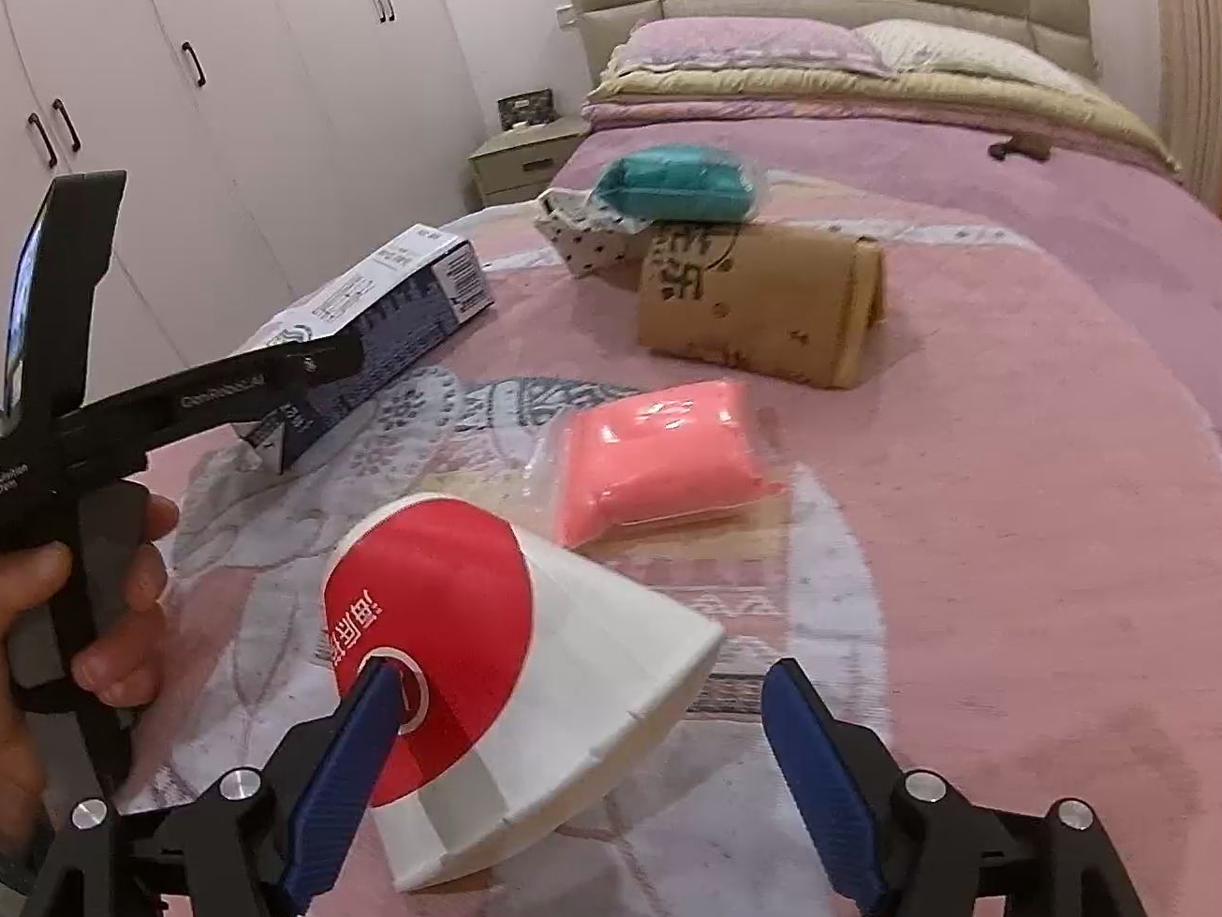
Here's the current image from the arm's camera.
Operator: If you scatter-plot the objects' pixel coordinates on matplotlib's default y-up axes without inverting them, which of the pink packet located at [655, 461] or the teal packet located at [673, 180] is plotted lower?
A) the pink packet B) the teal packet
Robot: B
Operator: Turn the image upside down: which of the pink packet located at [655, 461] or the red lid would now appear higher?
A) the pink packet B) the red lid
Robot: B
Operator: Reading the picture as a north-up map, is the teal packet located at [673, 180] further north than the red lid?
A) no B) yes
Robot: B
